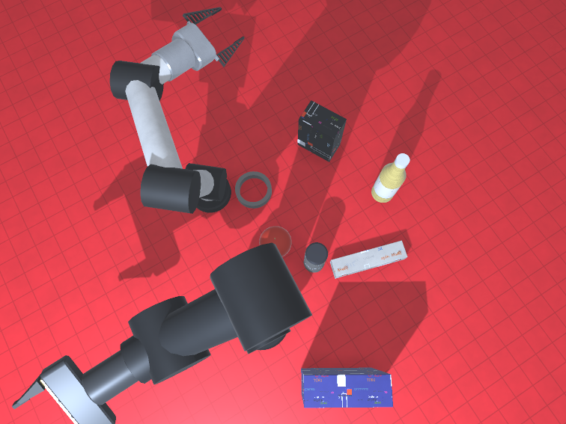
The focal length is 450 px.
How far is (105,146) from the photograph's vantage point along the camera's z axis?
4.171ft

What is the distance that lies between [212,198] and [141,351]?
0.470 m

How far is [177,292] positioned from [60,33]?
0.876m

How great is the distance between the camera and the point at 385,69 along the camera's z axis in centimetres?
132.5

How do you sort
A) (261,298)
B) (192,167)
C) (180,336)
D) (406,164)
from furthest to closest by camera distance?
1. (192,167)
2. (406,164)
3. (180,336)
4. (261,298)

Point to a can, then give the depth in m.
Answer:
(315,257), 1.042 m

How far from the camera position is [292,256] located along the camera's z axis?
117.9 centimetres

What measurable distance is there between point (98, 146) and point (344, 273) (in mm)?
763

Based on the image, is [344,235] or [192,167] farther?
[344,235]

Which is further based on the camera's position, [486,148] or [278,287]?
[486,148]

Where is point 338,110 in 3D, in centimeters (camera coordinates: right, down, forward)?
(15.9, -29.1, 129.1)

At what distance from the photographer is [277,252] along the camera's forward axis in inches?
24.61

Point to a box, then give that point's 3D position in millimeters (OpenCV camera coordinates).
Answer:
(368, 259), at (216, 119, 1136)

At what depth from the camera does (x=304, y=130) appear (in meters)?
1.156

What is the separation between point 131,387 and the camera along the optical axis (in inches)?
43.20

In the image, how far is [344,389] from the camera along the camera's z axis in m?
0.881

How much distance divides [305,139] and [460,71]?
1.722 feet

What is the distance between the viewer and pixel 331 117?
3.663ft

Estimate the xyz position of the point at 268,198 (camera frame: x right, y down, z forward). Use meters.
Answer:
(-0.039, -0.036, 1.202)
